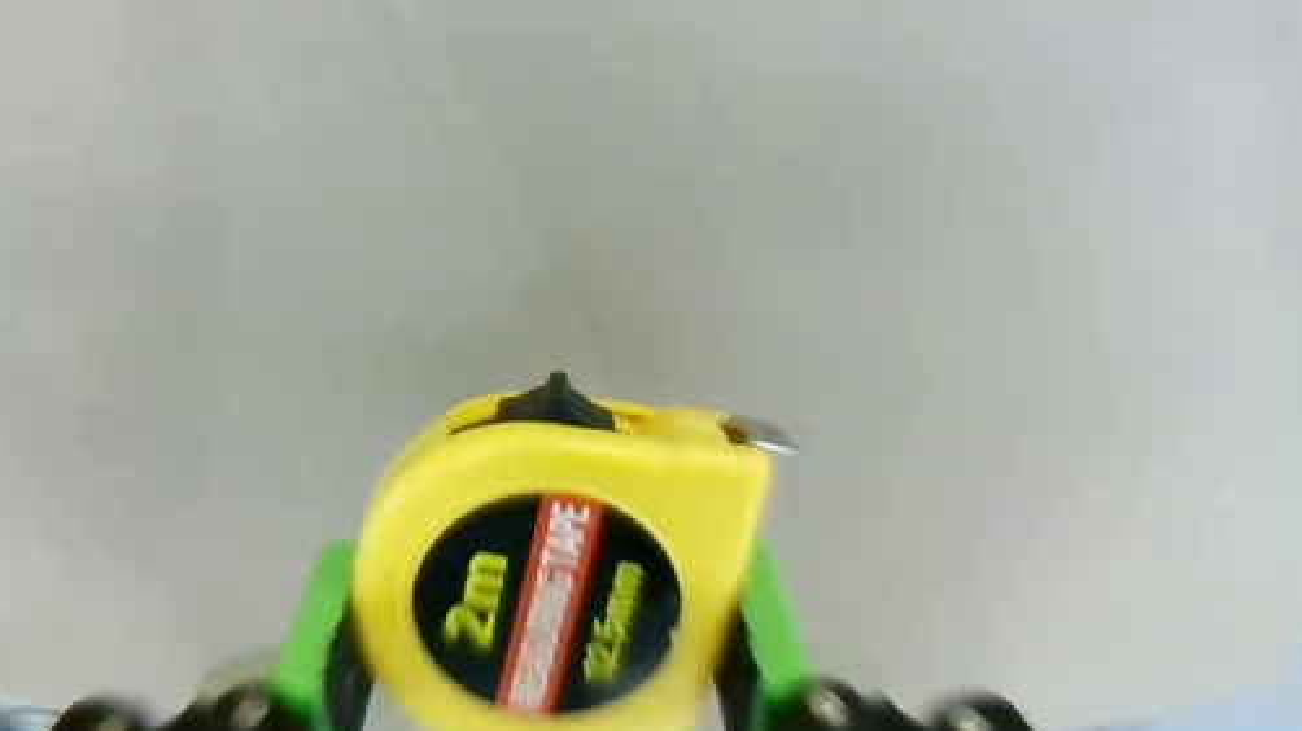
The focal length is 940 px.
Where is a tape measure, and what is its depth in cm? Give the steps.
Position in the image: (556, 548)
Opposite edges: (366, 516), (730, 621)
Apparent size = √((730 − 366)² + (621 − 516)²) = 379 px
Physical size ≈ 5.0 cm
Distance from the camera = focal length × physical size ÷ apparent size = 940 × 5.0 ÷ 379 = 12.4 cm
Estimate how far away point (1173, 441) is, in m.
0.27
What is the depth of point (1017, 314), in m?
0.25
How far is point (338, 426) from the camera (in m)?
0.26
